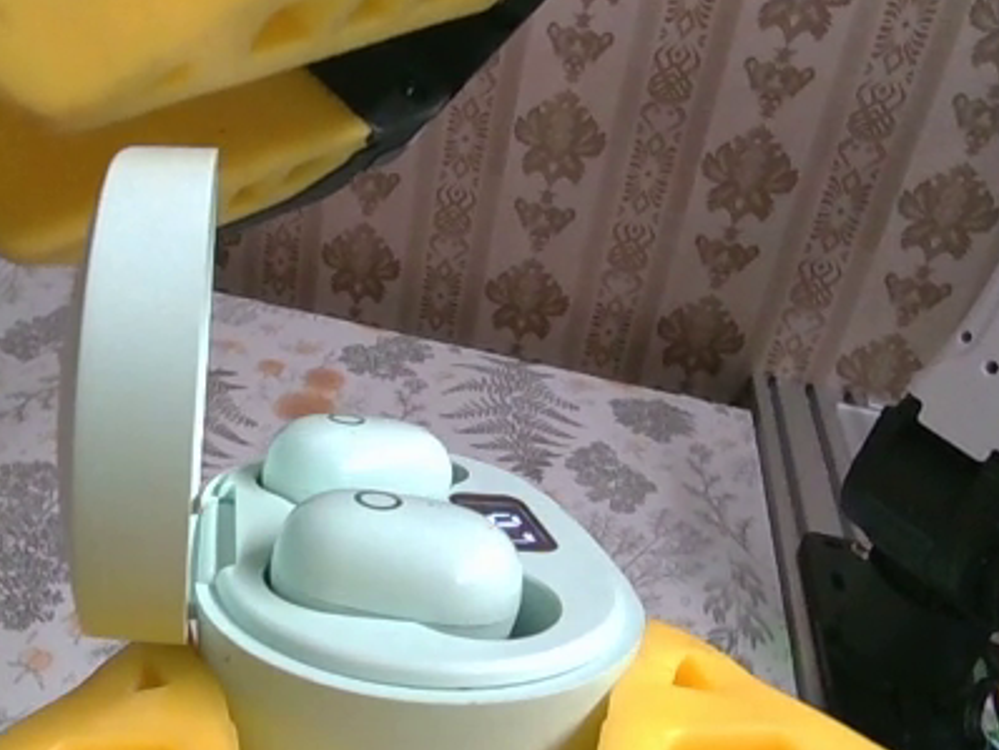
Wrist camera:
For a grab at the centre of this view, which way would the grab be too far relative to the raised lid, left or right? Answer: right
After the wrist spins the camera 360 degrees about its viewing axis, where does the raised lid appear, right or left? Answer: left
